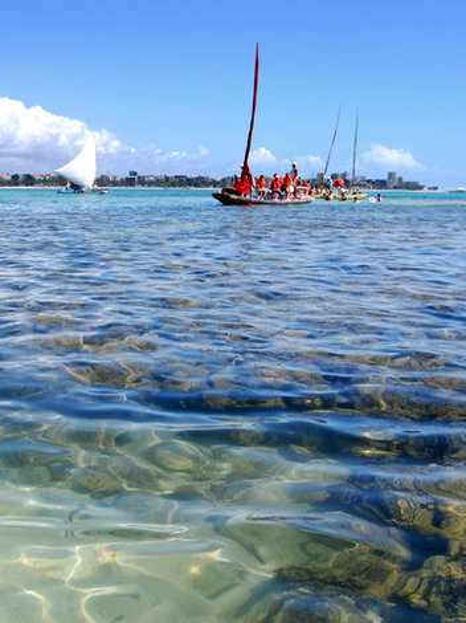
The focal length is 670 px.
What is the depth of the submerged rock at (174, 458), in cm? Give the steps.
Opposite edges: (148, 455), (206, 461)
Real span ≈ 36.1 cm
Span in the image = √((206 − 148)² + (461 − 455)²) = 58 px
Depth = focal length × real span / span in the image = 670 × 36.1 / 58 = 417.0 cm
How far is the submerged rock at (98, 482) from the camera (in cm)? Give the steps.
Opposite edges: (72, 482), (123, 482)
Real span ≈ 28.8 cm
Span in the image = 123 − 72 = 51 px
Depth = focal length × real span / span in the image = 670 × 28.8 / 51 = 378.4 cm
